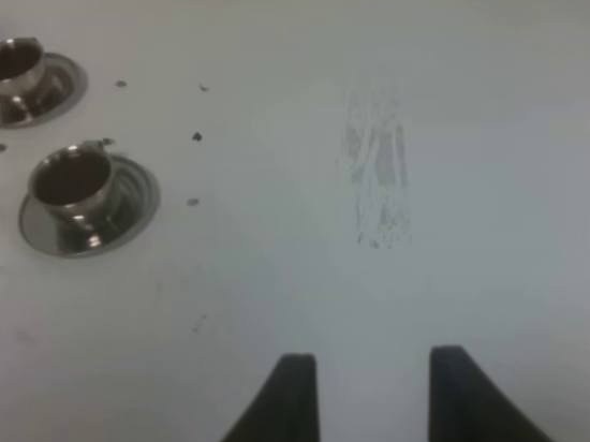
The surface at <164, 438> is 0.0 centimetres above the table.
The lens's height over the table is 36.6 centimetres.
